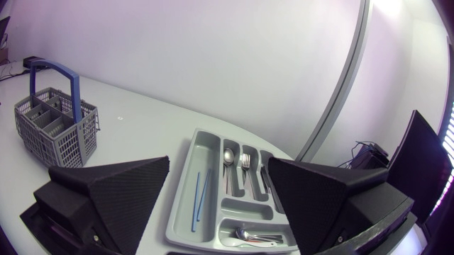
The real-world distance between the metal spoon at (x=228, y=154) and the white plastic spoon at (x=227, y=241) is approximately 11 inches.
